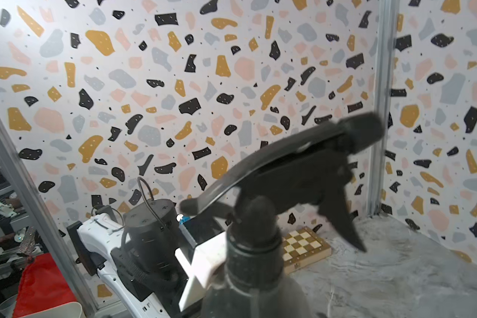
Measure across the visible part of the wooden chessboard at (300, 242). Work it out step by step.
Actual size ≈ 11.5 cm
Opposite edges: (296, 230), (310, 264)
Apparent size = sqrt((310 - 296)^2 + (264 - 230)^2) = 37 px
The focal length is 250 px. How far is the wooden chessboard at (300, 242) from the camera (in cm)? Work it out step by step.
Distance from the camera = focal length * actual size / apparent size = 250 * 11.5 / 37 = 77.7 cm
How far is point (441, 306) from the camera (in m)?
0.57
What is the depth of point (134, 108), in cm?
63.4
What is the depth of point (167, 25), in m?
0.60
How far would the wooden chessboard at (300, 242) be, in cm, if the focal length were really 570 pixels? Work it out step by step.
Distance from the camera = focal length * actual size / apparent size = 570 * 11.5 / 37 = 177.2 cm
